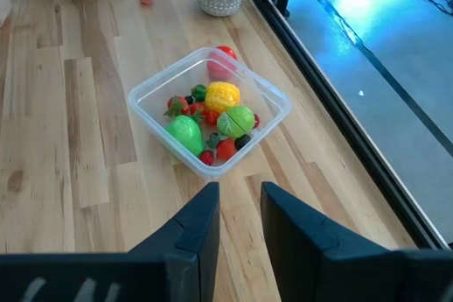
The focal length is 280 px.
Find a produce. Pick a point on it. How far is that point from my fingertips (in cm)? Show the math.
Where the fingertips would meet: pixel (240, 194), depth ~ 10.9 cm
Produce: pixel (222, 92), depth ~ 41.5 cm
Forward = object depth - fingertip depth = 41.5 - 10.9 = 30.6 cm
Right of the fingertips ~ 0.3 cm
Down from the fingertips ~ -9.7 cm
Distance = sqrt(forward**2 + right**2 + down**2) = sqrt(30.6**2 + 0.3**2 + (-9.7)**2) = 32.1 cm
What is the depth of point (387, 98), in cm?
192.7
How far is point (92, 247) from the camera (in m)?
0.329
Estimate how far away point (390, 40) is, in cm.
231.8
